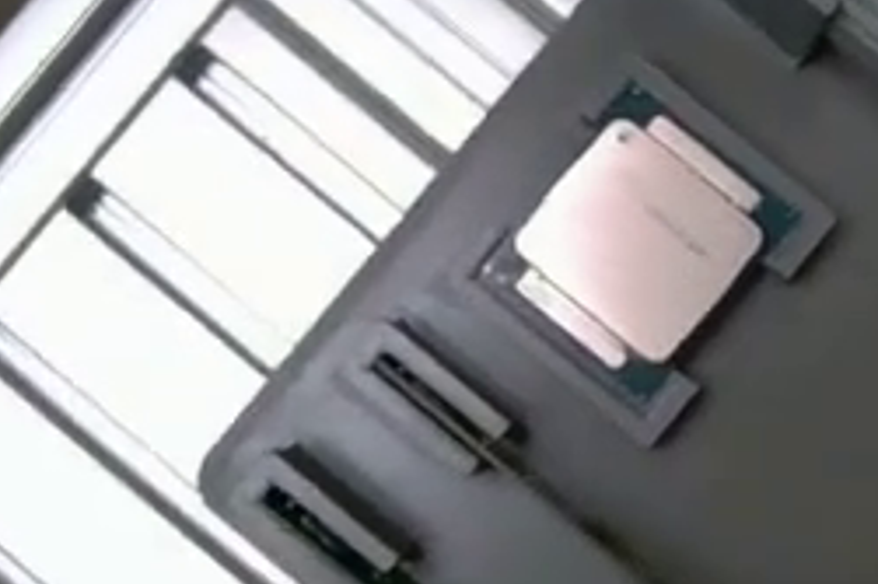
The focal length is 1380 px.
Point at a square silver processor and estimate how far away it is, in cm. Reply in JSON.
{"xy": [641, 236], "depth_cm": 29.4}
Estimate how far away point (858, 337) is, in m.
0.31
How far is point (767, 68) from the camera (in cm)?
30.8
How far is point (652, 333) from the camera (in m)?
0.29
